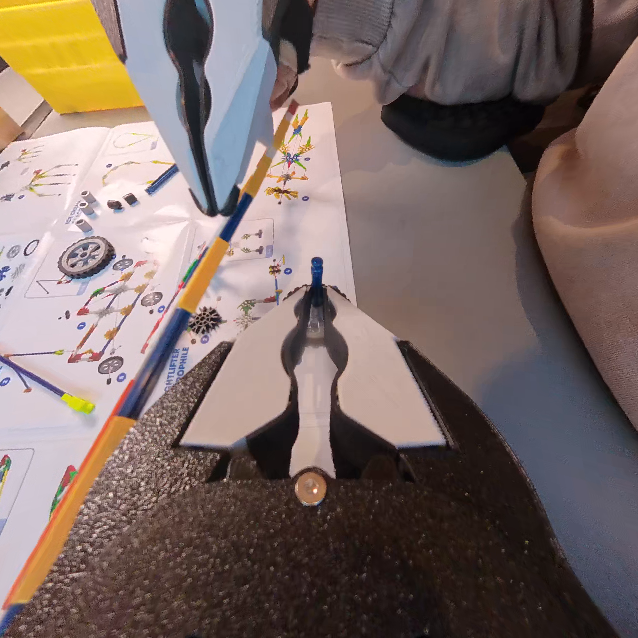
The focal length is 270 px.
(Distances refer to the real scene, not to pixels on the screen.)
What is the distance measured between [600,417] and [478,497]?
16.1 cm

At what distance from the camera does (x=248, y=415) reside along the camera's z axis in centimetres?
7.0

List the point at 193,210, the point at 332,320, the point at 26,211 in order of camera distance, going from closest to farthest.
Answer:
the point at 332,320 → the point at 193,210 → the point at 26,211

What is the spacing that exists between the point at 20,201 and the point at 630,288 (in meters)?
0.520

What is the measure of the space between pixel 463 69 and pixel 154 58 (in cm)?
25.8

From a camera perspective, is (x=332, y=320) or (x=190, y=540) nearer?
(x=190, y=540)

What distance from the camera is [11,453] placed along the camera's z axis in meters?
0.171

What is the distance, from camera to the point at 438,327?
186mm

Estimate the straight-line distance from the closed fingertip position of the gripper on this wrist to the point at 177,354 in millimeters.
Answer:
117

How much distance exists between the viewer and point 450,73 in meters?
0.236

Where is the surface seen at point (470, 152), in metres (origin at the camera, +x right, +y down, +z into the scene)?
(0.143, -0.157, 0.252)

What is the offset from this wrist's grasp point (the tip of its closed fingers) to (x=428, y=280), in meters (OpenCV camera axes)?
(0.083, -0.015, 0.052)

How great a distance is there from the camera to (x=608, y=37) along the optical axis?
0.712ft

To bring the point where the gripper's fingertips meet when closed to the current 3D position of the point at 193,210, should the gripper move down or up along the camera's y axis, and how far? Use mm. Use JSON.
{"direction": "up", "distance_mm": 92}

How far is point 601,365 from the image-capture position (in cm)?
15.2

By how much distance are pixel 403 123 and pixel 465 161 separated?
0.074m

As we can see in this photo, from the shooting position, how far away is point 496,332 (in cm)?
18.1

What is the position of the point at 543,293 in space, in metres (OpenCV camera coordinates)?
(0.159, -0.018, 0.190)

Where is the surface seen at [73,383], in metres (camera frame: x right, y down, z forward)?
(-0.175, 0.046, 0.190)

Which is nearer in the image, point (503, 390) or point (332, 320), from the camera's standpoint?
point (332, 320)

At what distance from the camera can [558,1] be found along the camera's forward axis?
0.212 m

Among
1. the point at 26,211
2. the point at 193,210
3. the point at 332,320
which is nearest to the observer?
the point at 332,320

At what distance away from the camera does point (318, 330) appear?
191mm

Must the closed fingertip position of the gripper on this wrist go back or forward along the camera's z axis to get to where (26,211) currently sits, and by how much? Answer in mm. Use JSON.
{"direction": "forward", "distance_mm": 132}

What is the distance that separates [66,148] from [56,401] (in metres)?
0.340

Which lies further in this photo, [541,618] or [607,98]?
[607,98]

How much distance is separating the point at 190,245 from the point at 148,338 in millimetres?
91
